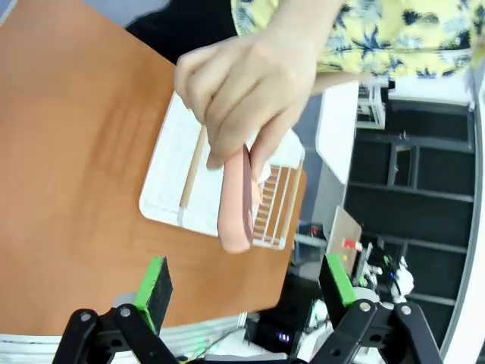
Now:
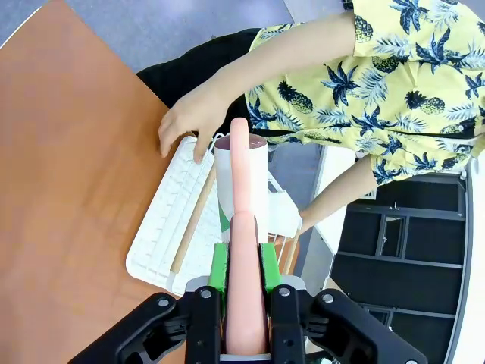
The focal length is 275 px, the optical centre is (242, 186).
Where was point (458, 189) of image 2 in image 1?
[467, 121]
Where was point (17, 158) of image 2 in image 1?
[25, 129]
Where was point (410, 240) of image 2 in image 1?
[421, 171]
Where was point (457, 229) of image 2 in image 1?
[467, 161]
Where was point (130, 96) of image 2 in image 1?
[124, 51]
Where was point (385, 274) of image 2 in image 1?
[397, 205]
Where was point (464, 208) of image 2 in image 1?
[474, 140]
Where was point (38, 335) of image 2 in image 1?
[65, 288]
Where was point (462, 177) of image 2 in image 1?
[470, 109]
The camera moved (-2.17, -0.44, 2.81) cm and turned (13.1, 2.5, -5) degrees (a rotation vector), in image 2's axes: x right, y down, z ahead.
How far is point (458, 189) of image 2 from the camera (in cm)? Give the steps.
Same point in image 1: (467, 121)
Lens distortion: too large to triangulate
Depth ~ 403.4 cm
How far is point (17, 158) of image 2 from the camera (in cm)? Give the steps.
Same point in image 1: (25, 129)
Lens distortion: too large to triangulate
Depth ~ 29.6 cm
